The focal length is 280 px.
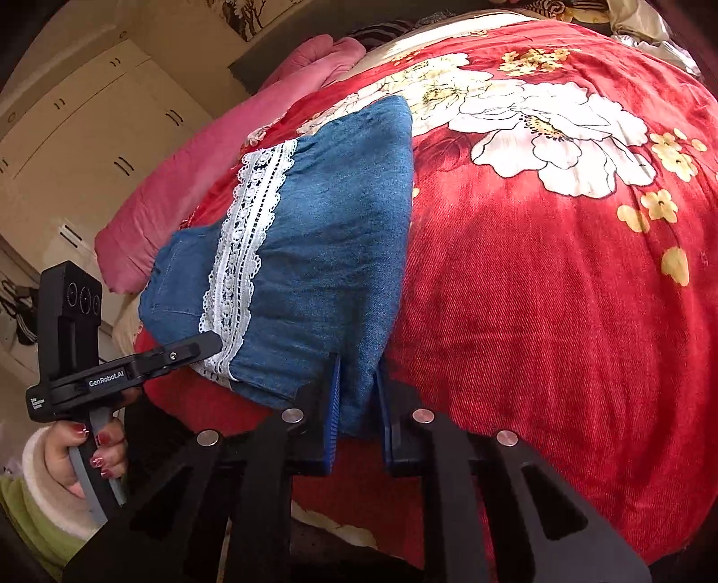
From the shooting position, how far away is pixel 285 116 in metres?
0.601

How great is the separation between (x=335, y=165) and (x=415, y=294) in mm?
122

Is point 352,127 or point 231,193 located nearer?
point 352,127

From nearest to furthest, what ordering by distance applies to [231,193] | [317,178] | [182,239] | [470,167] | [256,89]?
[470,167] → [317,178] → [182,239] → [231,193] → [256,89]

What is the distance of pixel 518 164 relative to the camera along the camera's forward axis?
4.60 inches

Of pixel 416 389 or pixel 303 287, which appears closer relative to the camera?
pixel 416 389

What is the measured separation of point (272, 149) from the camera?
22.3 cm

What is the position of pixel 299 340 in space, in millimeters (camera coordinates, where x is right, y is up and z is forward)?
(-28, -22, 132)

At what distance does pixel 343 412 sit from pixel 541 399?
0.241ft

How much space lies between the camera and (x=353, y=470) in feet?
0.337

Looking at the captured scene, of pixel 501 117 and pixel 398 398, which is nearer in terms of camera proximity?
pixel 398 398

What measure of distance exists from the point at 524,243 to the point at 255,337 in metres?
0.146

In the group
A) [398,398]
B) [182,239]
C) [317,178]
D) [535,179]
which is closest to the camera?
[398,398]

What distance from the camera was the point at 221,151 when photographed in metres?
0.655

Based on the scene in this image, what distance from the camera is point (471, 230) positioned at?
0.114m

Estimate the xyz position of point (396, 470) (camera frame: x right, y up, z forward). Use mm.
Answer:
(11, -47, 62)

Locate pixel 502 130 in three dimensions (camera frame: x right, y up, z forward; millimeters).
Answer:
(92, 104, 134)

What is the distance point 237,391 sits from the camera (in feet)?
0.485

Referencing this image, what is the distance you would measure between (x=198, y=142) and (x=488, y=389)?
35.93 inches

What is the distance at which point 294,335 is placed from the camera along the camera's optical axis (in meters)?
0.135

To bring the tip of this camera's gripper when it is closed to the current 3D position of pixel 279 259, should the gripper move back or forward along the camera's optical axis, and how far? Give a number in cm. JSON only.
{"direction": "forward", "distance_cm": 3.3}

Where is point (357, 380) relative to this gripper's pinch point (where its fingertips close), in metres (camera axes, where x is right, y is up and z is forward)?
(-0.001, 0.003, -0.027)

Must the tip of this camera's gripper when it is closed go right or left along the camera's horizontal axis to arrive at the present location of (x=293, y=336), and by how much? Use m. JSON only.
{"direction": "left", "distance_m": 0.033}

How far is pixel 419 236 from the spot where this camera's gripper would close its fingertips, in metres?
0.072

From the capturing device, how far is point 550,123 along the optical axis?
0.115m

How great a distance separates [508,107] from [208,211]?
51.2 cm

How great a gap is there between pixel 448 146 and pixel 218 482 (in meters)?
0.198
